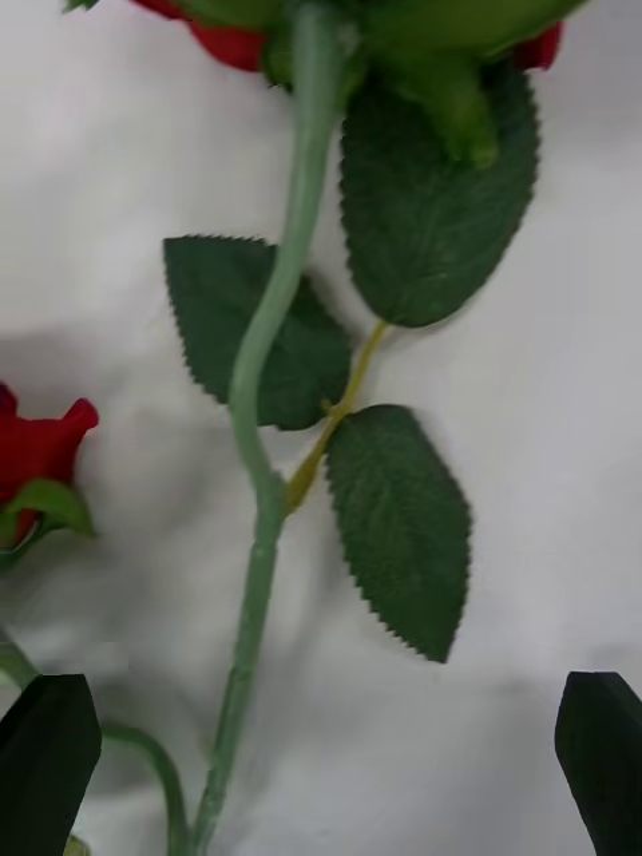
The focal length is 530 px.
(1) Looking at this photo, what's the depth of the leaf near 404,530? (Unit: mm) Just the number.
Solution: 111
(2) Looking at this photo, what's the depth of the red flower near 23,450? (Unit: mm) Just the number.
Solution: 125
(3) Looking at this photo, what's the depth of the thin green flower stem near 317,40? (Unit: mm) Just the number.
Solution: 84
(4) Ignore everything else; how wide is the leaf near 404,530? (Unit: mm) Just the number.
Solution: 29
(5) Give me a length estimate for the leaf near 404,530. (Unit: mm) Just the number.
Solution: 58
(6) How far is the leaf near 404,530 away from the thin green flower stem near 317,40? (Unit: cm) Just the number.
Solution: 9.0
